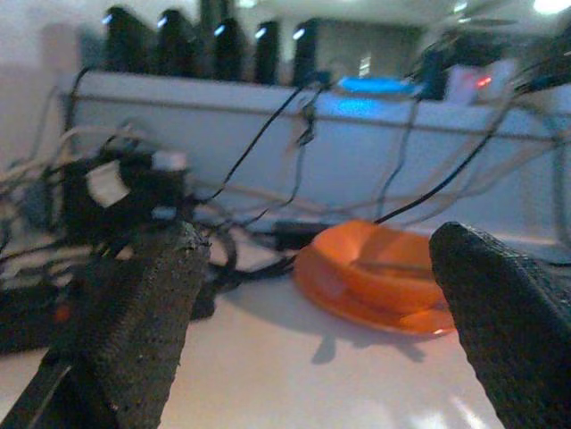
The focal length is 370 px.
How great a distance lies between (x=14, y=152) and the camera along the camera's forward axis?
19.39 inches

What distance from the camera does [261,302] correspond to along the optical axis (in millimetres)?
400

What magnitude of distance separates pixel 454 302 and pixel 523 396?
0.087ft

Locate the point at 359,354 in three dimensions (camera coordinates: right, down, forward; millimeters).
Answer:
(65, 124, 328)

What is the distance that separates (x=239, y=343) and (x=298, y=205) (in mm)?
301

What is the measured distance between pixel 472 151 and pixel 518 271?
50.2 centimetres

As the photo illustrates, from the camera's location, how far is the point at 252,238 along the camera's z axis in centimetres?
57.4

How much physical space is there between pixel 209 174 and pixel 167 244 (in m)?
0.523

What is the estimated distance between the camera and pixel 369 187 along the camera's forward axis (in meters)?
0.572

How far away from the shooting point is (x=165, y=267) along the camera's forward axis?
75 millimetres

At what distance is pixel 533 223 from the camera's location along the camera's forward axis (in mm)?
575

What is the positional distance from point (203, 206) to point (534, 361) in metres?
0.557

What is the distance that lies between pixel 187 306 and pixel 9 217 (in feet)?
1.742

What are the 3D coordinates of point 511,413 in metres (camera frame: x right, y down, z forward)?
(0.042, 0.037, 0.067)

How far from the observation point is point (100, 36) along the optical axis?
25.01 inches

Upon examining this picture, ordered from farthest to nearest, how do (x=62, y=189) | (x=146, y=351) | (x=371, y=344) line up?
1. (x=62, y=189)
2. (x=371, y=344)
3. (x=146, y=351)

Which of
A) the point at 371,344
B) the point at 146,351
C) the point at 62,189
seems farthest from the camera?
the point at 62,189

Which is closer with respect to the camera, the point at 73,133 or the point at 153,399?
the point at 153,399

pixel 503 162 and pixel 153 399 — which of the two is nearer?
pixel 153 399

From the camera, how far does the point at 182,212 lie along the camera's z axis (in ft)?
1.681

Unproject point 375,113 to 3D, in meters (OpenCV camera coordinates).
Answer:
(0.130, -0.155, 0.538)

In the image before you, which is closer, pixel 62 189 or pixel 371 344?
pixel 371 344

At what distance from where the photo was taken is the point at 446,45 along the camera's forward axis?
593 millimetres
